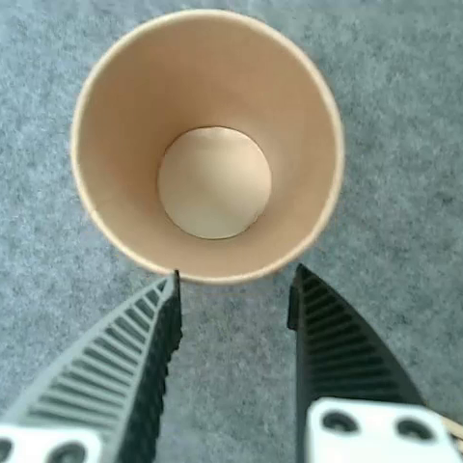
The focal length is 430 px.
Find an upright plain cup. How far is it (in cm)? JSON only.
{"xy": [208, 145], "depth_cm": 19.2}
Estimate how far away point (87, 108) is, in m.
0.128
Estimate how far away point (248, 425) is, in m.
0.195
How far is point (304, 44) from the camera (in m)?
0.196
